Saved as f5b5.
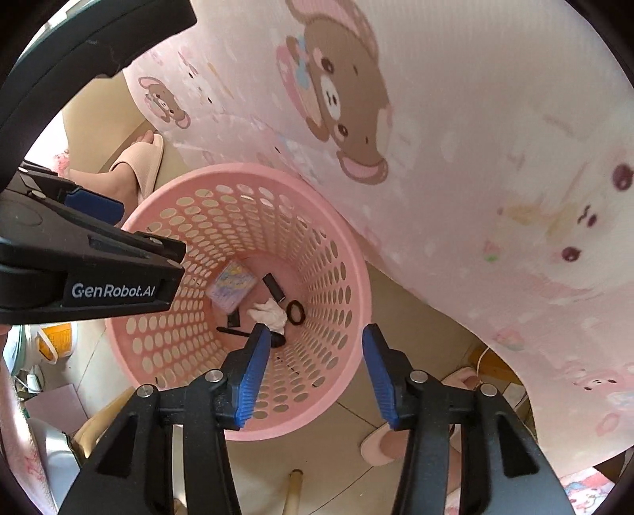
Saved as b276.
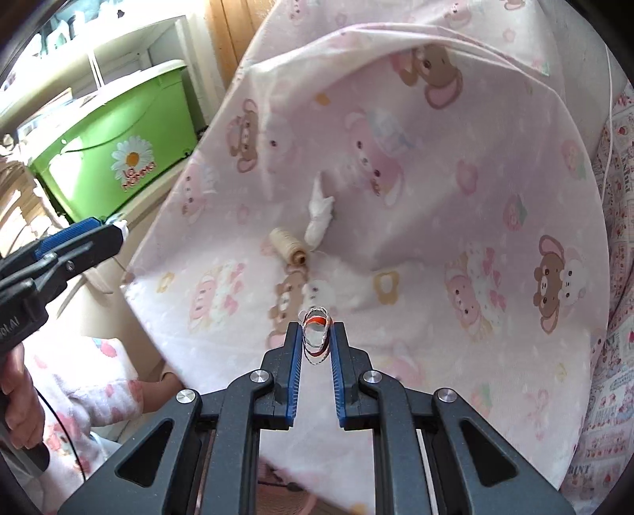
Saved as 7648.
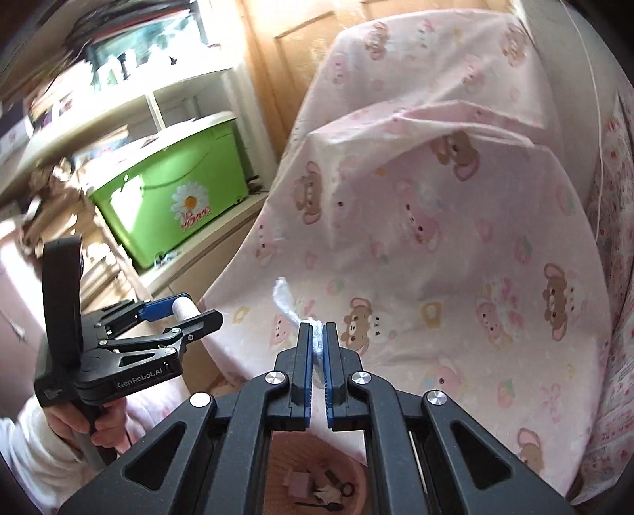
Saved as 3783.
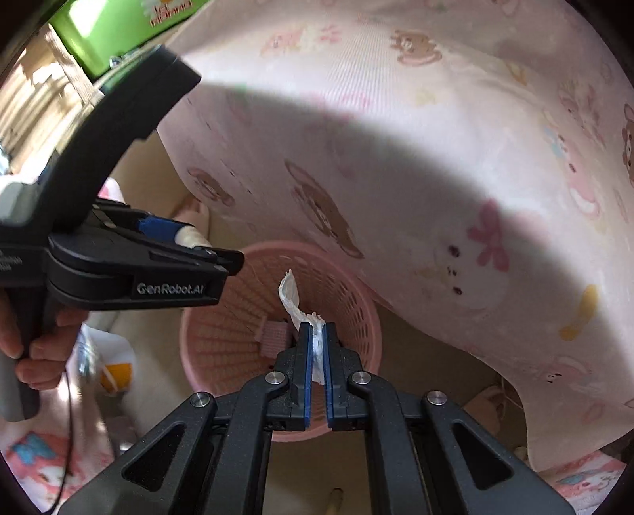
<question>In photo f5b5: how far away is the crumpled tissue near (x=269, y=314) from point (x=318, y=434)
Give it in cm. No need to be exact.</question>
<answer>Approx. 24cm.</answer>
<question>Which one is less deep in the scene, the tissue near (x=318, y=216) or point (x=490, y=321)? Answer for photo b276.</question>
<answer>Point (x=490, y=321).</answer>
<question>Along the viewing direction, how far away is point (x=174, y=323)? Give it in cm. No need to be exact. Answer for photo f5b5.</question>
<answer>Approx. 27cm.</answer>
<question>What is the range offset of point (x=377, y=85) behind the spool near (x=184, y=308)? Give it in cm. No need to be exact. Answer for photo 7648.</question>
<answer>Approx. 16cm.</answer>
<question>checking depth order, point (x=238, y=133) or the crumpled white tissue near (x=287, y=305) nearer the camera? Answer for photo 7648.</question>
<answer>The crumpled white tissue near (x=287, y=305).</answer>
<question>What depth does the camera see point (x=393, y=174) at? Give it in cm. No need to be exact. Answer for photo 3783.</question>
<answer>Approx. 8cm.</answer>
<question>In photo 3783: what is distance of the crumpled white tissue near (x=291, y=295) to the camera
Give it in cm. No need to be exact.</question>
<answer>Approx. 15cm.</answer>
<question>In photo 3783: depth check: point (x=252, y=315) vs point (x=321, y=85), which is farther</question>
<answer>Point (x=252, y=315).</answer>
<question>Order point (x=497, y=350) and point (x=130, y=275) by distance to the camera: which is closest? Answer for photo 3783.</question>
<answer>Point (x=130, y=275).</answer>
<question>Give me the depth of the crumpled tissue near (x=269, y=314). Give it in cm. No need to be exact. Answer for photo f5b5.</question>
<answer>Approx. 38cm.</answer>
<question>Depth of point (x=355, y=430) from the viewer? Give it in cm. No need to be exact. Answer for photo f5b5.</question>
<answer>Approx. 37cm.</answer>
